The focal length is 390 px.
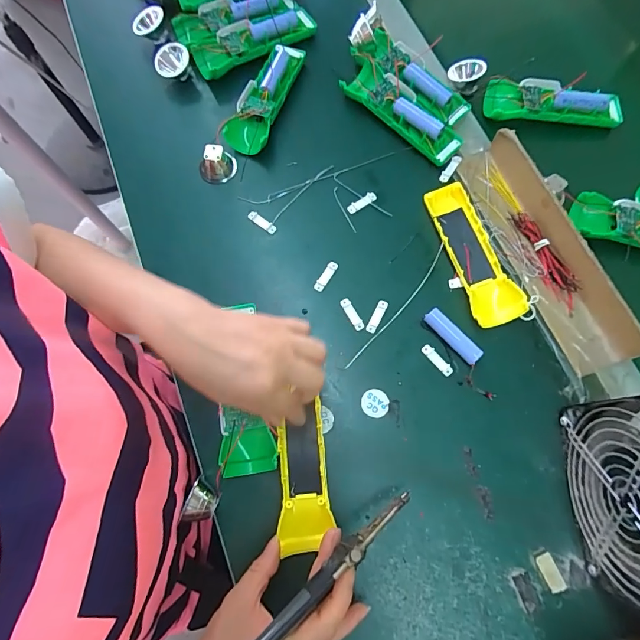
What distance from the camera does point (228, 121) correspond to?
0.468m

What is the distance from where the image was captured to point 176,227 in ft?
1.545

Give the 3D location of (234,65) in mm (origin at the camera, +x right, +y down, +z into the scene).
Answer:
(-112, -332, 513)

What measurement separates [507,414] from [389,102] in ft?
1.253

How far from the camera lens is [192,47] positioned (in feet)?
1.705

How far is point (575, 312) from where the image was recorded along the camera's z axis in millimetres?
414

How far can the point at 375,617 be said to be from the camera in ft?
1.113

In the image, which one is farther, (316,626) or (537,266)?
(537,266)

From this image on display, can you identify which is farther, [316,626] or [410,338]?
[410,338]

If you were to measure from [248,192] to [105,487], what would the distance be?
347mm

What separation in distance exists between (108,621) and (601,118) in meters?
0.692

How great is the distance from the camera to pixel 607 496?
12.37 inches

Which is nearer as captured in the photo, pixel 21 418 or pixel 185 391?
pixel 21 418

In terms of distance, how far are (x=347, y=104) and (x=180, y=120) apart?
0.232 m

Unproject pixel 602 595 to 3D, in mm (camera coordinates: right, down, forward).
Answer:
(243, 237, 338)

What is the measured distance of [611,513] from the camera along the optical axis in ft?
1.016

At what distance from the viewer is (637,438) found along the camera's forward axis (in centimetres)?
28.5

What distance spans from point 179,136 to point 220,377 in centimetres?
41.4

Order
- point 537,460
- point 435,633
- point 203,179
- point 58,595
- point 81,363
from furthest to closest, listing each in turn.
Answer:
point 203,179 → point 537,460 → point 435,633 → point 81,363 → point 58,595

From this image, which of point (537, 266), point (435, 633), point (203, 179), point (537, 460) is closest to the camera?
point (435, 633)

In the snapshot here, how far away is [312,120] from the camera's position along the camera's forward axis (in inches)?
20.29

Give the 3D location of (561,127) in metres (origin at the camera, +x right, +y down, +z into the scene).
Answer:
(0.317, -0.252, 0.516)

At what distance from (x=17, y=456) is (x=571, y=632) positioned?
438 millimetres
